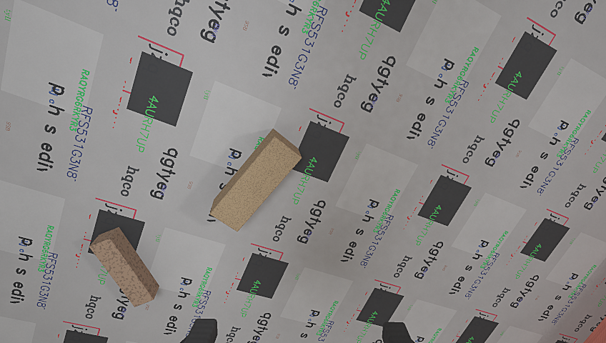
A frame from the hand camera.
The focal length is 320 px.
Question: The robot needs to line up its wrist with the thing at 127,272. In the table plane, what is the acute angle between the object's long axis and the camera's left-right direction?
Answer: 70 degrees

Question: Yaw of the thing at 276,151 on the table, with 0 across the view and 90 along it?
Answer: 49 degrees

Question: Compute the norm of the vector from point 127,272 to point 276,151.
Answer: 21.2 centimetres

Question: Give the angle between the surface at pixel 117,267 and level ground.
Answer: 0 degrees

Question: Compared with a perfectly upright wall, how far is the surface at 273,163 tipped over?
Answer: 90 degrees

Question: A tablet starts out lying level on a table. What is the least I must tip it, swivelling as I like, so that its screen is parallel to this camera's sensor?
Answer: 22 degrees

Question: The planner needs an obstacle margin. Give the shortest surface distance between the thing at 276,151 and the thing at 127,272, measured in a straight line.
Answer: 10.7 centimetres

